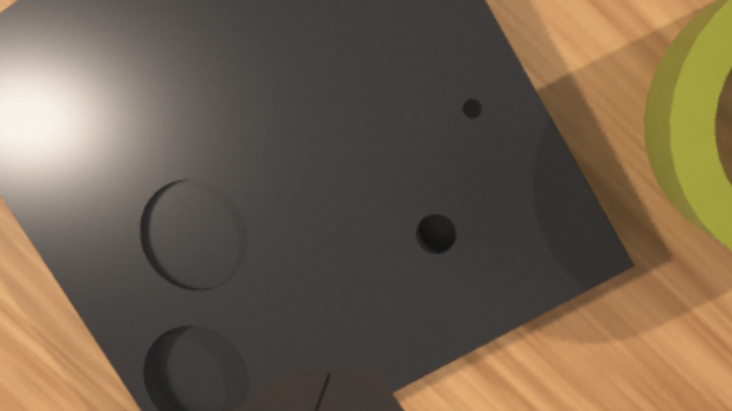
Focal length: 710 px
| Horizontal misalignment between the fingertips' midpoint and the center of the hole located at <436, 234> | 2mm |
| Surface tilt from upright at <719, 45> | 90° |
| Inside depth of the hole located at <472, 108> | 7mm |
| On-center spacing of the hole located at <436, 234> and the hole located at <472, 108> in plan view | 50mm |
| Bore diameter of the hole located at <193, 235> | 46mm |
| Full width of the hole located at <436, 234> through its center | 16mm |
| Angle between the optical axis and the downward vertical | 14° |
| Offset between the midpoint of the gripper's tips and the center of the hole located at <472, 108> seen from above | 52mm |
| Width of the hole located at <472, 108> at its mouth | 7mm |
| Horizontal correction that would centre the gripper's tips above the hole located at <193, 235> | 97mm |
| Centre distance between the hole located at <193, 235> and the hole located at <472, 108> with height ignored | 124mm |
